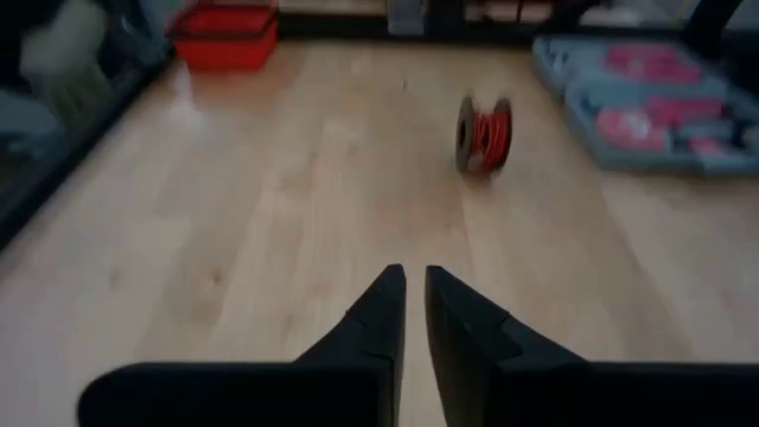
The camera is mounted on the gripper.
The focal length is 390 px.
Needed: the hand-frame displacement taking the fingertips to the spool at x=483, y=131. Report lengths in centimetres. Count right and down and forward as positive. (7.5, -1.2, 23.6)
